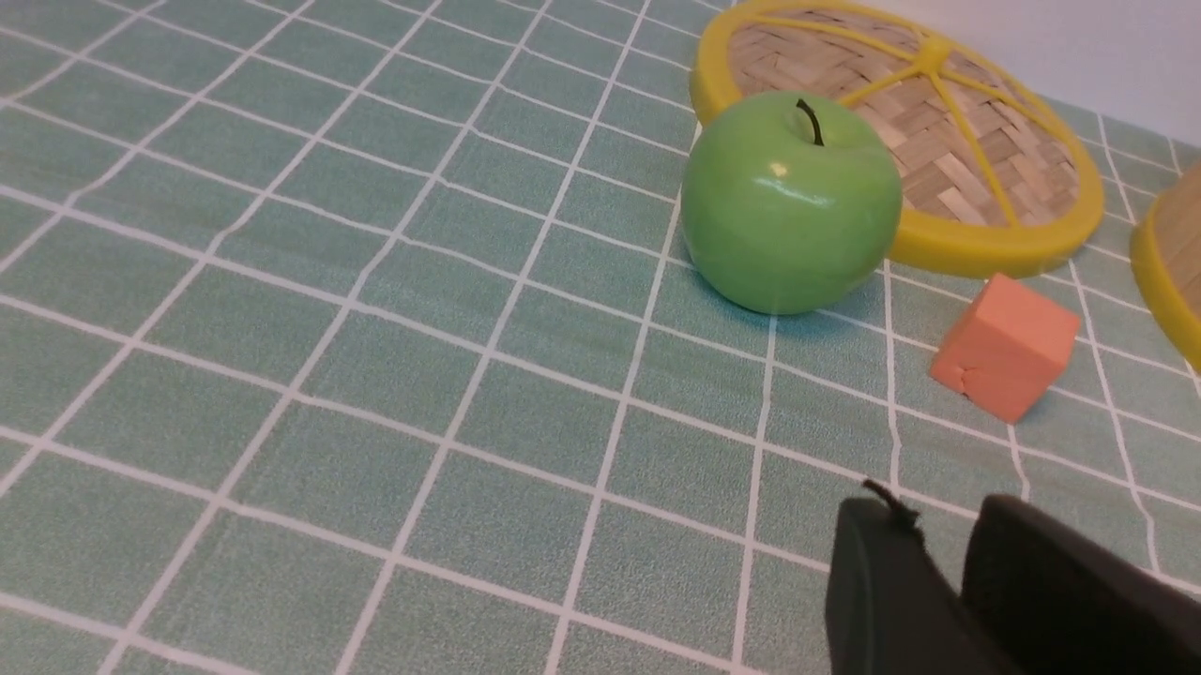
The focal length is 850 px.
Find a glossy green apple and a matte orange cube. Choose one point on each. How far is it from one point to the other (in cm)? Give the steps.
Glossy green apple: pixel (788, 202), depth: about 28.4 cm
Matte orange cube: pixel (1003, 347), depth: about 30.6 cm
Difference in the image plane: about 9.5 cm
Depth difference = 30.6 - 28.4 = 2.2 cm
Total distance = sqrt(difference in the image plane^2 + depth difference^2) = sqrt(9.5^2 + 2.2^2) = 9.8 cm
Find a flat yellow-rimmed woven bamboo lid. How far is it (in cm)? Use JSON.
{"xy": [948, 131], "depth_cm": 40.4}
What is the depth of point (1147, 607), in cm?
8.4
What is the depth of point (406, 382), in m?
0.26
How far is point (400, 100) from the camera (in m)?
0.36
